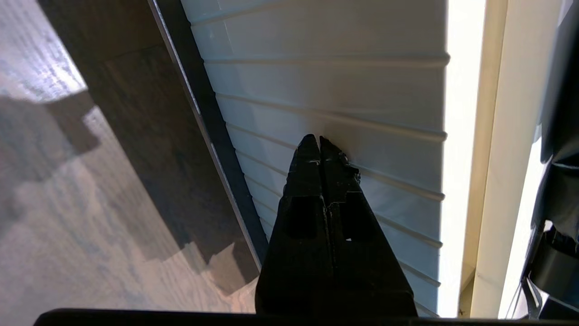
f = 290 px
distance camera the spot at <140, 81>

400 mm.

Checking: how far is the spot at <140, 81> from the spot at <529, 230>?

448 mm.

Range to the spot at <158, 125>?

429 mm.

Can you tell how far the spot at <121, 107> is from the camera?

394 mm.

